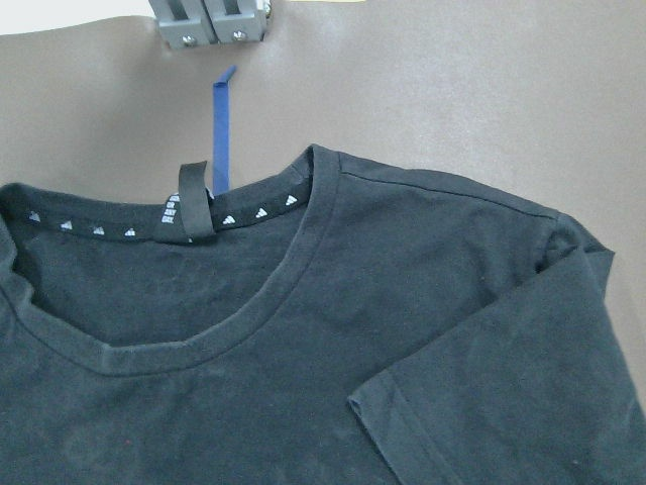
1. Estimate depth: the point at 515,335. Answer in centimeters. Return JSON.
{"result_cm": 25.0}
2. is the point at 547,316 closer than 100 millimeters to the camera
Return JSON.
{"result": false}
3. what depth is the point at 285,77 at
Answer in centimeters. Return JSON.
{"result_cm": 30.1}
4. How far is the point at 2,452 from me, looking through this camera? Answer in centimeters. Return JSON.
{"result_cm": 24.3}
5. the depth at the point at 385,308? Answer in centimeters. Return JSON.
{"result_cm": 25.8}
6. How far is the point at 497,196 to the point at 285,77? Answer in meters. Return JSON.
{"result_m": 0.151}
